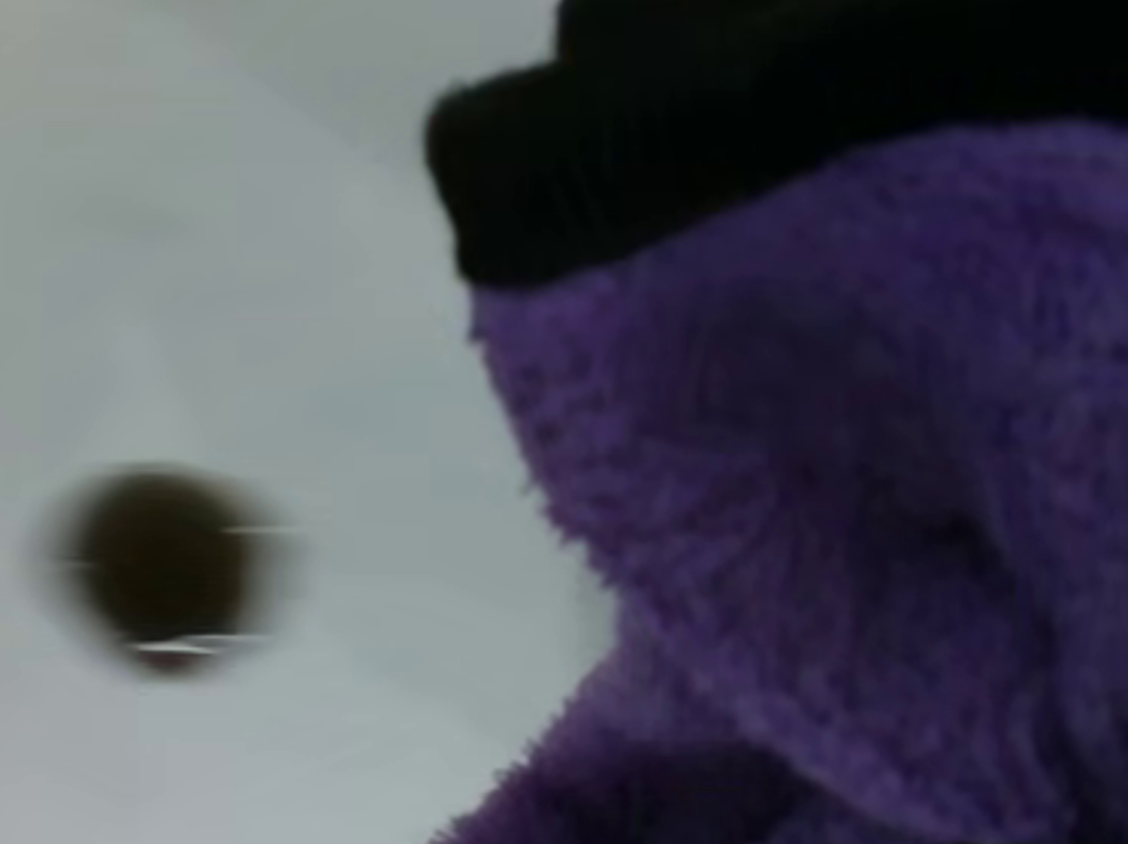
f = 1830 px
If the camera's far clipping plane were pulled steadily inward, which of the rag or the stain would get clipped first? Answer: the stain
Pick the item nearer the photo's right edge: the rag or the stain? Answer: the rag
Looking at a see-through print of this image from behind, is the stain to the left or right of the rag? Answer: right
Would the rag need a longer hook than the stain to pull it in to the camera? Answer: no
